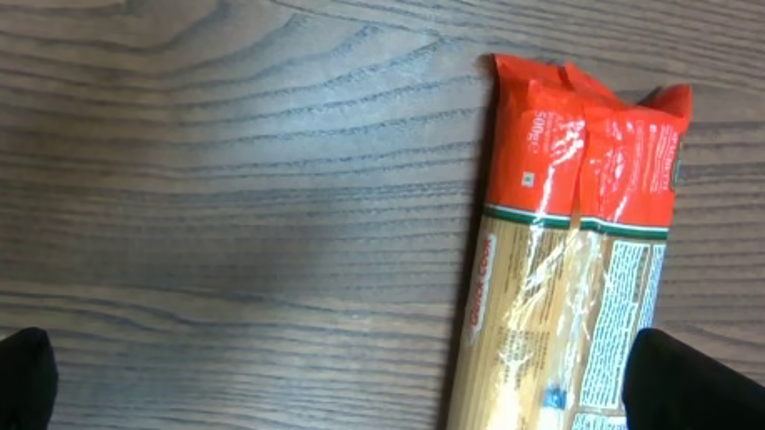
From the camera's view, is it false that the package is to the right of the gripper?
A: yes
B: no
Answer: B
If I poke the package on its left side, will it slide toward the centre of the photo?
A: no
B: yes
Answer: A
